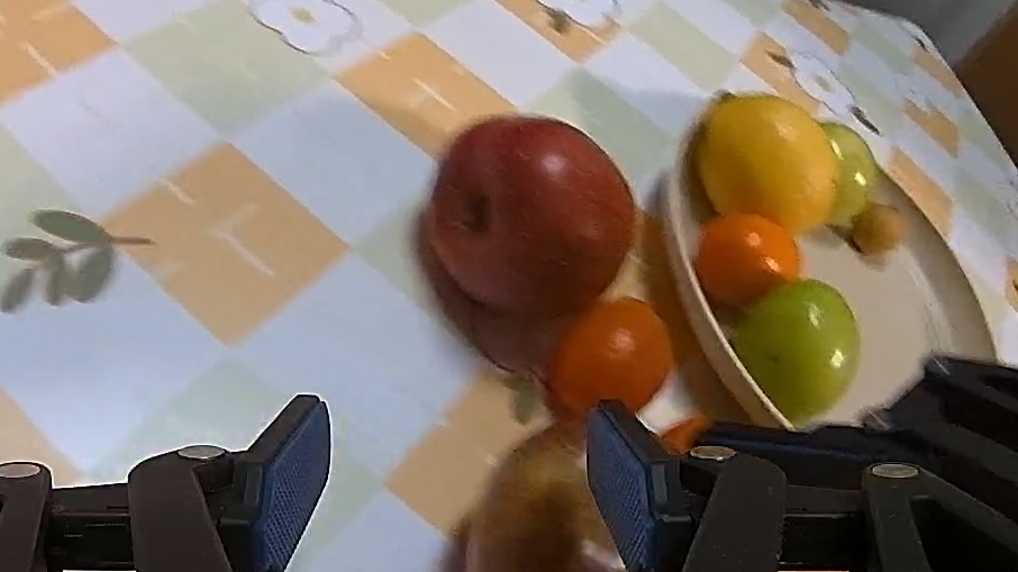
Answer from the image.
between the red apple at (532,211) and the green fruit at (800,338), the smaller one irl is the green fruit.
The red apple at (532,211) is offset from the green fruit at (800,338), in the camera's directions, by 9 cm left, 4 cm up and 3 cm back.
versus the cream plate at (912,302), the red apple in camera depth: closer
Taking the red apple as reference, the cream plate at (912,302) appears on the right side in the photo.
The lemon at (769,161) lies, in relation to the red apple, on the right side of it in the image.
